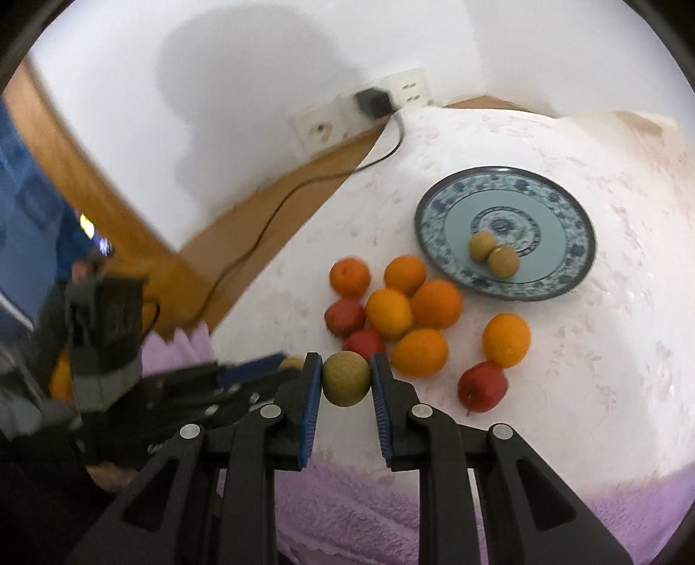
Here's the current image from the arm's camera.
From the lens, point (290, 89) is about 13.5 in away.
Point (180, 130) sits 12.8 in from the camera.
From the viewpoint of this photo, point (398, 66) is 13.8 in away.
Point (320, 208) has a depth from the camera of 13.3 in.
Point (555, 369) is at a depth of 5.4 in.
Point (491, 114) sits 12.4 in from the camera.
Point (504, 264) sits 6.8 in from the camera.
